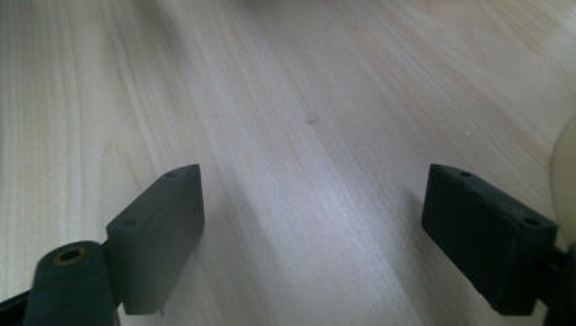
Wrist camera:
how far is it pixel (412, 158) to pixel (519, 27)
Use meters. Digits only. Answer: 0.102
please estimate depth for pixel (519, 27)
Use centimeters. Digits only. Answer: 14.9
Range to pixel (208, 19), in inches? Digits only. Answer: 6.0
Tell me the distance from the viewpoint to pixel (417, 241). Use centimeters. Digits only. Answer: 10.0
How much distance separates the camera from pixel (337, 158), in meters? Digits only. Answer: 0.115
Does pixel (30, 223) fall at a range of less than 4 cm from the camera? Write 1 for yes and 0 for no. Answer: 0
